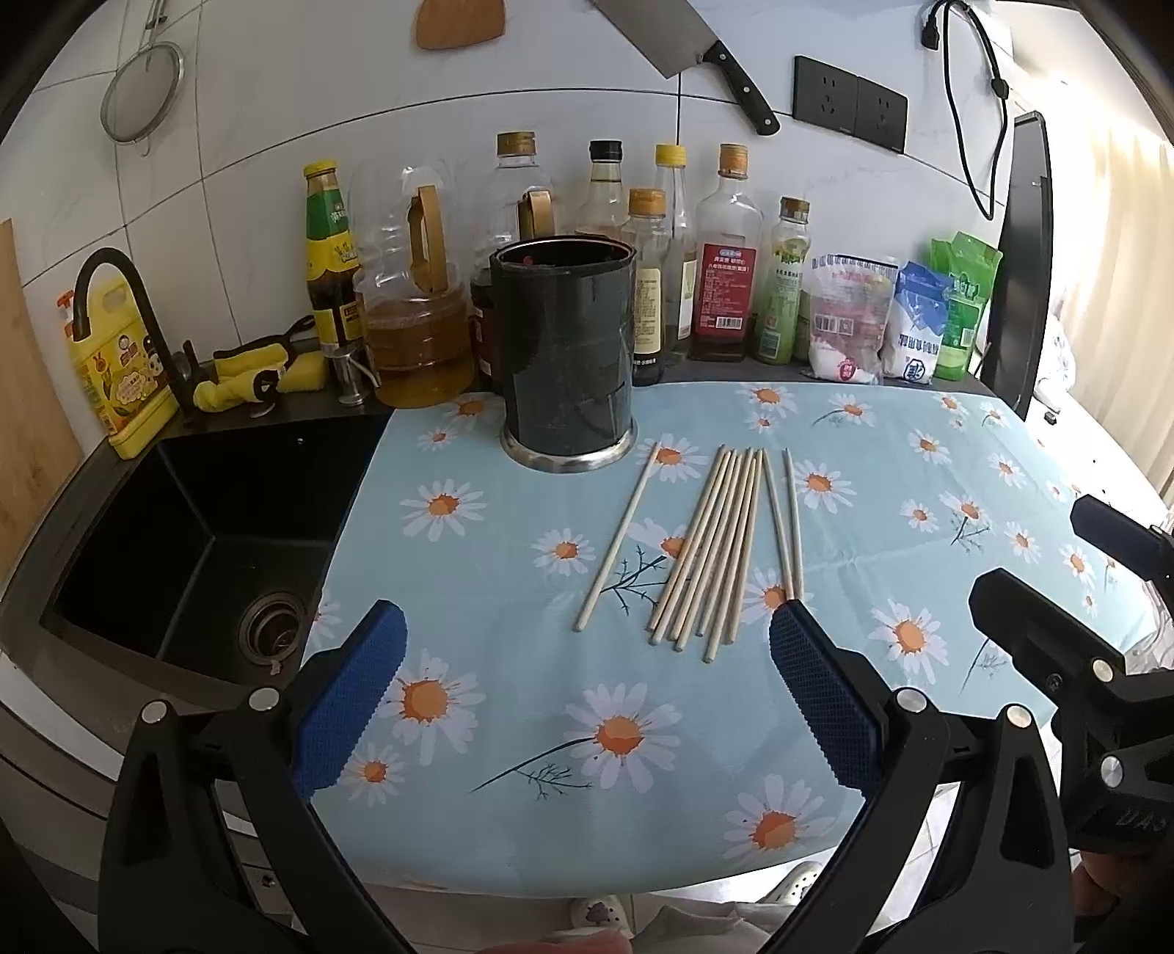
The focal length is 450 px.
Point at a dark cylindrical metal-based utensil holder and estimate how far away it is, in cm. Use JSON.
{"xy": [564, 293], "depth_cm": 27.0}
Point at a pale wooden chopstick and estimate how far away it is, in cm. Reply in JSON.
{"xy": [625, 521], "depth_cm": 31.6}
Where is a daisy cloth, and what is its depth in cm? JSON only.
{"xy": [527, 756], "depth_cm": 19.5}
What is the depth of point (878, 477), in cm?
35.5
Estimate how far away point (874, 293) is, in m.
0.416
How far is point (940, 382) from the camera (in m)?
0.512
